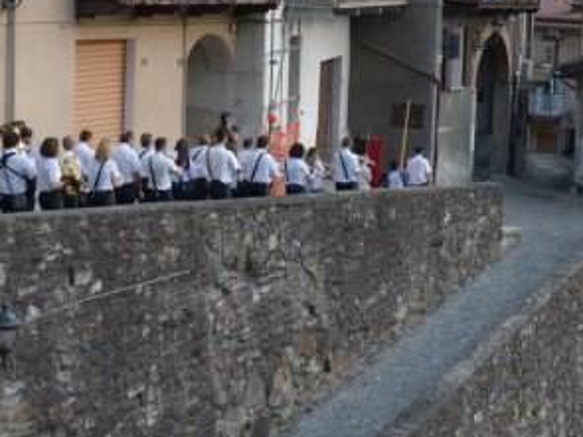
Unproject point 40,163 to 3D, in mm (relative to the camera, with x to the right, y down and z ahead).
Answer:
(-2824, -628, 17810)

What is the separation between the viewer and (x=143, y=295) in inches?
642

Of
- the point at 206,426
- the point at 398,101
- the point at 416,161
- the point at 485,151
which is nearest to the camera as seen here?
the point at 206,426

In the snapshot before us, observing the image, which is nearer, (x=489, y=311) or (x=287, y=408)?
(x=287, y=408)

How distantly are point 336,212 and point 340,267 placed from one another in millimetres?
726

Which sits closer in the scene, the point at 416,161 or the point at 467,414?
the point at 467,414

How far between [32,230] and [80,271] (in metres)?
0.91

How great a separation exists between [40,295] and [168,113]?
11416 mm

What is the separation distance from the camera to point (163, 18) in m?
25.0

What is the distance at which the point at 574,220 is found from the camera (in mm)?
28458

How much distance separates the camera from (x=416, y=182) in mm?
25509

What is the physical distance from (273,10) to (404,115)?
730 cm

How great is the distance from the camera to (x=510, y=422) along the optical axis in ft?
68.0

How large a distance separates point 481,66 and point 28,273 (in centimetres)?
2699

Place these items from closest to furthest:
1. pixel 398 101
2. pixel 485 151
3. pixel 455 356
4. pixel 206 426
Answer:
pixel 206 426
pixel 455 356
pixel 398 101
pixel 485 151

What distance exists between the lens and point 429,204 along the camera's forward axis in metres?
22.7

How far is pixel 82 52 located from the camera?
23447 mm

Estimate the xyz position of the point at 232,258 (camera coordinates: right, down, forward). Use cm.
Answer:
(-67, 45, 1797)

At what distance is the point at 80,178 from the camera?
61.4 ft

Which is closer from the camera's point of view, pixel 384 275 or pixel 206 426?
pixel 206 426

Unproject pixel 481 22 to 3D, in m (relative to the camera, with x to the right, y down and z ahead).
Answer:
(4.49, -4.63, 36.80)

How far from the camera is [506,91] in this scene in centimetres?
4028

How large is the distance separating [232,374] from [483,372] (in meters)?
3.71
